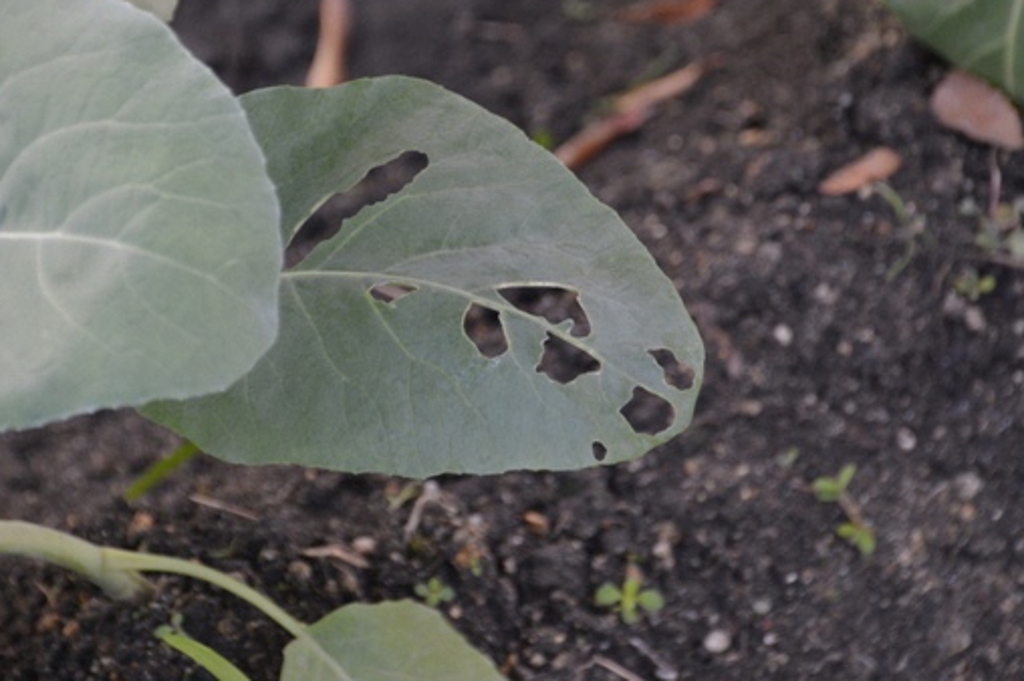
d(the leaf with holes at [430, 293], the dried leaf fragment at [627, 113]) (cm): 25.8
measured depth of the small weed sprout at [849, 508] (cm): 56.0
sensor-to-dried leaf fragment at [627, 113] distance (cm): 72.0
the leaf with holes at [430, 293] range from camera (cm): 47.8
farthest of pixel [716, 119] and pixel [845, 561]: pixel [716, 119]
pixel [835, 317] camera distance (cm): 59.6
range pixel [408, 530] to the small weed sprout at [849, 508] (cm): 12.1
